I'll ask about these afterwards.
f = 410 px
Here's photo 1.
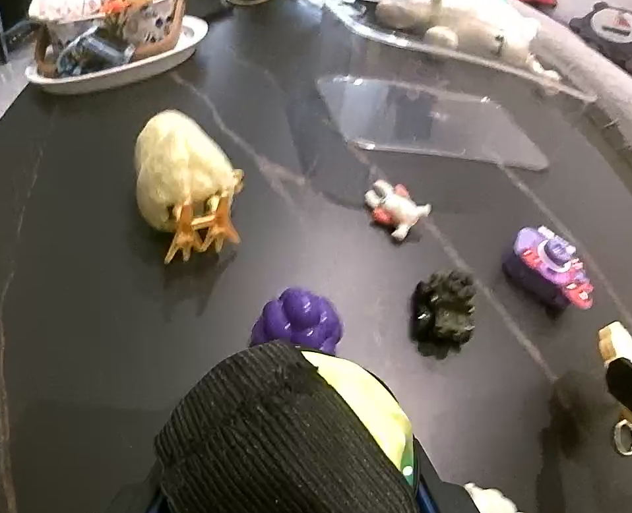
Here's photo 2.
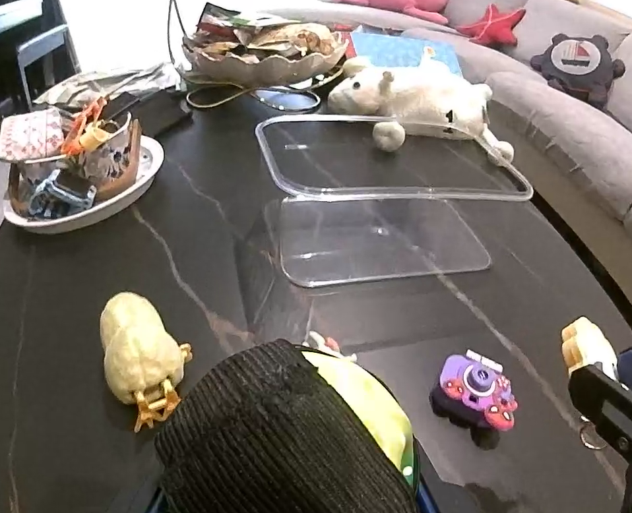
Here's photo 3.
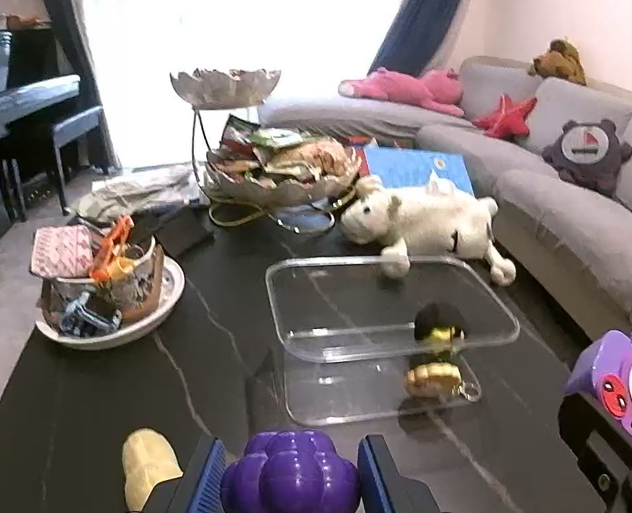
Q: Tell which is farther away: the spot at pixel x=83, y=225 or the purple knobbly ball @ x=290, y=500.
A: The spot at pixel x=83, y=225
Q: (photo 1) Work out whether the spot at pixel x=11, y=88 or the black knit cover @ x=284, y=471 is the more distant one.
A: The spot at pixel x=11, y=88
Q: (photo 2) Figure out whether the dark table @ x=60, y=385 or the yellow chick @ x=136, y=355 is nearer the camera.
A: The yellow chick
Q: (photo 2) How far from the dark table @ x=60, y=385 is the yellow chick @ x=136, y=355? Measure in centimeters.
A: 9.9 cm
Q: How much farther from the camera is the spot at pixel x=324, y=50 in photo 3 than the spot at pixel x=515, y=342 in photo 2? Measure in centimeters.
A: 225.8 cm
